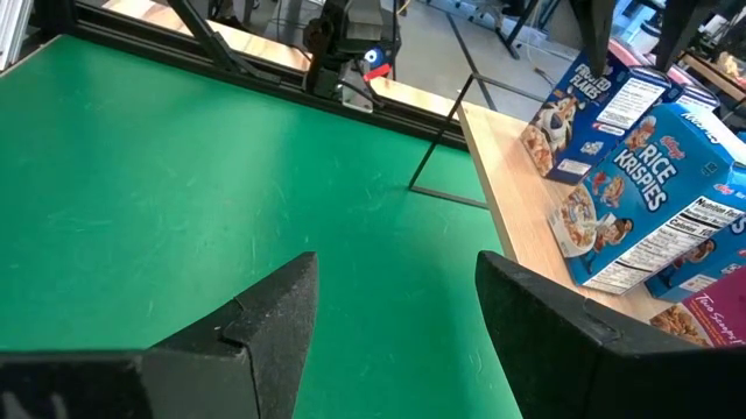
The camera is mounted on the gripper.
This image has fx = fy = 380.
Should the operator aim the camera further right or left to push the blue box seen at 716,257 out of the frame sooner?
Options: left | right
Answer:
left
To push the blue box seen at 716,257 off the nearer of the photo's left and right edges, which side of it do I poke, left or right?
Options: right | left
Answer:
left
